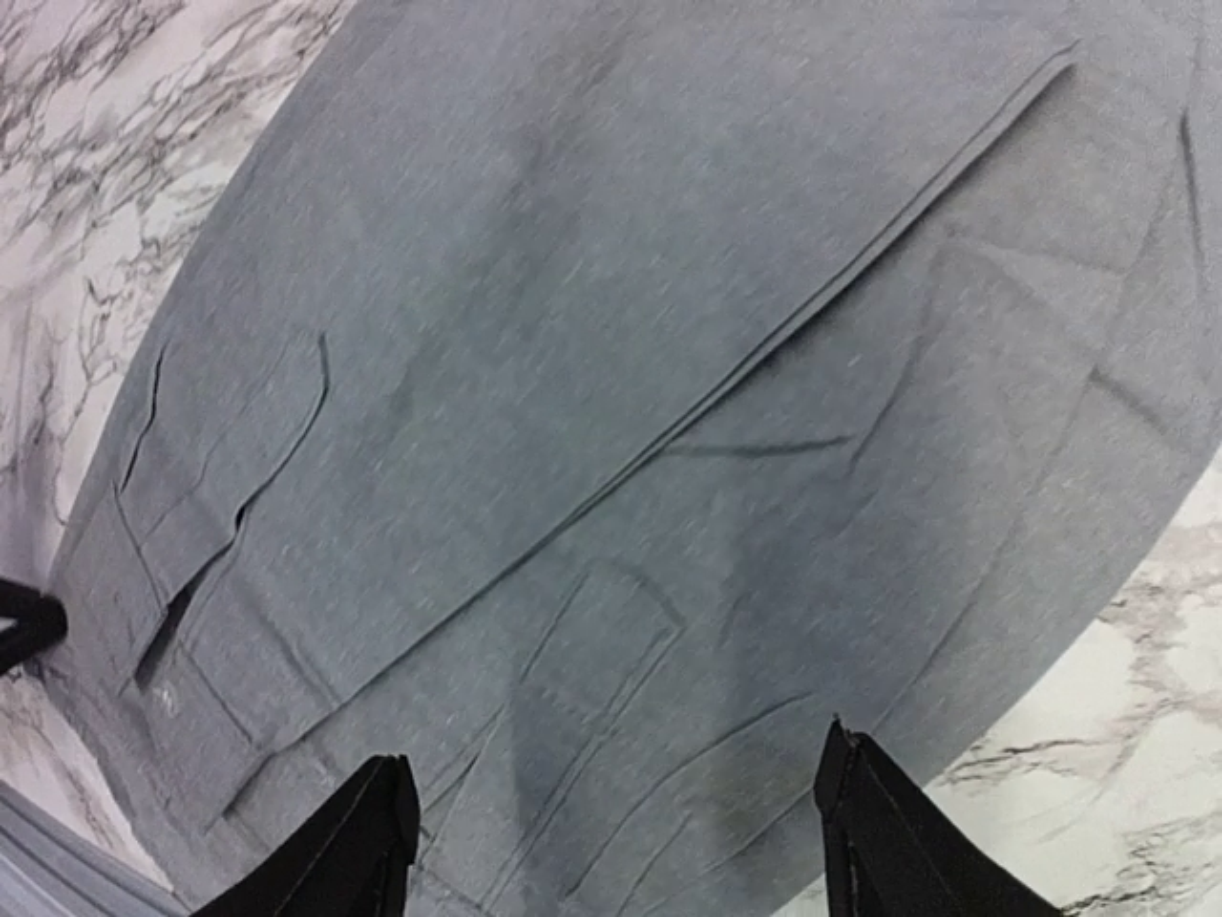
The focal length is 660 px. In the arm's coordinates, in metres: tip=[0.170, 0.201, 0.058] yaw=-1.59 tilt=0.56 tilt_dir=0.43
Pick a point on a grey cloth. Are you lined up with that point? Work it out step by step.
Grey cloth: at (638, 390)
Going straight down, the gripper lands at: (656, 695)
Error right in the image ≈ -0.003 m
Error up in the image ≈ 0.068 m
Image right, in the arm's axes = (cos(yaw), sin(yaw)) = (cos(-1.59), sin(-1.59)) = (-0.019, -1.000)
Image up, in the arm's axes = (-sin(yaw), cos(yaw)) = (1.000, -0.019)
Move = error right · image right + error up · image up = -0.003 · (-0.019, -1.000) + 0.068 · (1.000, -0.019) = (0.068, 0.002) m
Goal = tip + move = (0.170, 0.201) + (0.068, 0.002) = (0.238, 0.203) m
Length of the move = √(0.068² + 0.002²) = 0.068 m
Lined up (within 0.02 m)? 0.068 ≥ 0.02, so no
